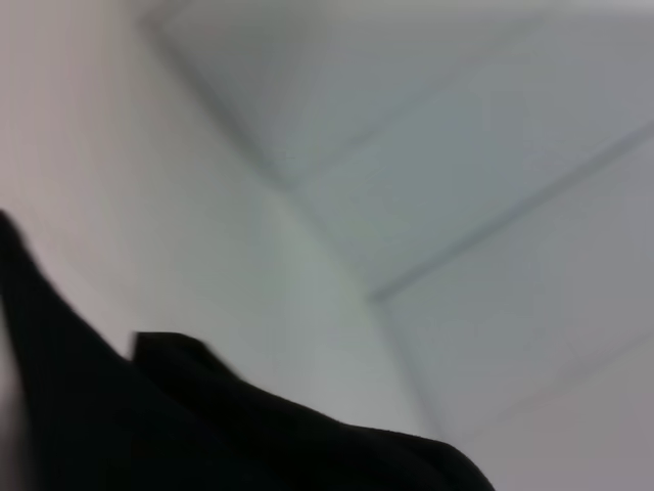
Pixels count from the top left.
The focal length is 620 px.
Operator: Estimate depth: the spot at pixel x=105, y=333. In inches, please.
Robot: 15.7 in
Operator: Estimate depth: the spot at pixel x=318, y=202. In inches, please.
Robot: 48.0 in
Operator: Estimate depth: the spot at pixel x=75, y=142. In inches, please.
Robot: 20.3 in
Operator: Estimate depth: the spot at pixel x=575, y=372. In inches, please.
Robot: 43.5 in
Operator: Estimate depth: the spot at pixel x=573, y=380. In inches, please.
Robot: 43.2 in
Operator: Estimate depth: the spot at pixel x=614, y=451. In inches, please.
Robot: 39.1 in
